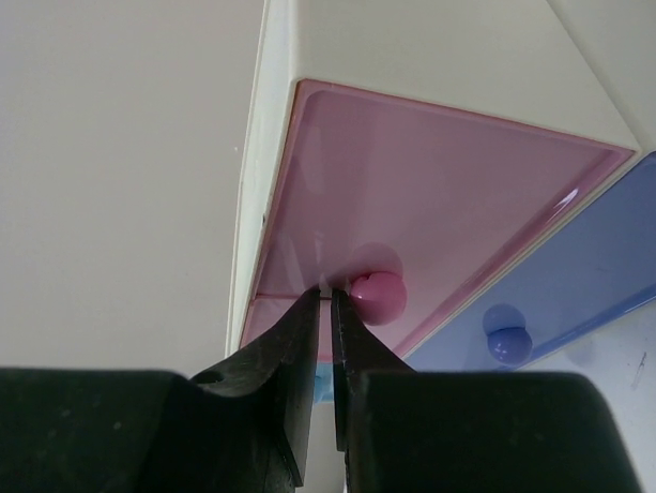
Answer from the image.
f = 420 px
the depth at the pink drawer at (439, 194) in inches? Round it. Return JSON. Answer: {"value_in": 4}
From the camera, how far is the pink knob at (377, 296) in inches? Round it. Return JSON. Answer: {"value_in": 5}
Can you measure the blue knob at (507, 345) to the pink knob at (377, 296) in inches? Round it. Return JSON. Answer: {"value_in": 3}
Checking: how far is the blue knob at (507, 345) from my camera right now in inches? Round it. Return JSON. Answer: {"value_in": 7}
Is point (72, 103) or is point (616, 90) the farther one from the camera? Return JSON. Answer: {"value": "point (72, 103)"}
Does point (380, 284) or point (270, 428) sit farther from the camera? Return JSON. Answer: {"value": "point (380, 284)"}
Please report how much more distance separates the camera from point (43, 12) than from point (418, 300). I need it in inches. Round it. Return JSON. Answer: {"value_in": 11}
In three-dimensional space, how far apart are point (149, 301) and point (380, 284) in inches? Round it. Return JSON. Answer: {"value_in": 17}
